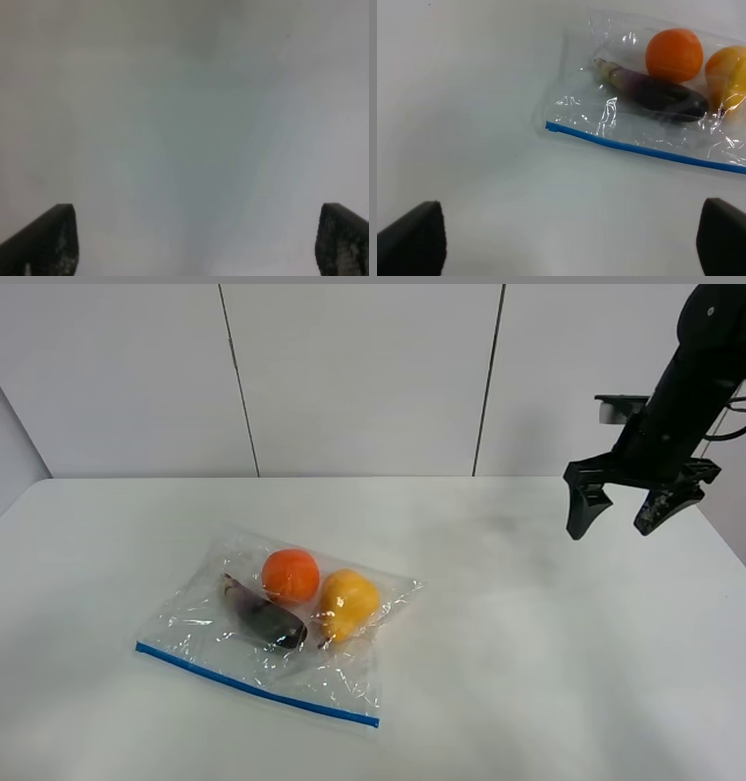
**What's the approach distance from the fingertips to the bag seen at (x=648, y=115), in cm? Return JSON.**
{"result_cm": 33.0}

**How far to the side of the end effector does the bag seen at (x=648, y=115) lie, in cm? Return JSON. Positive means right.**
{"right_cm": 10.8}

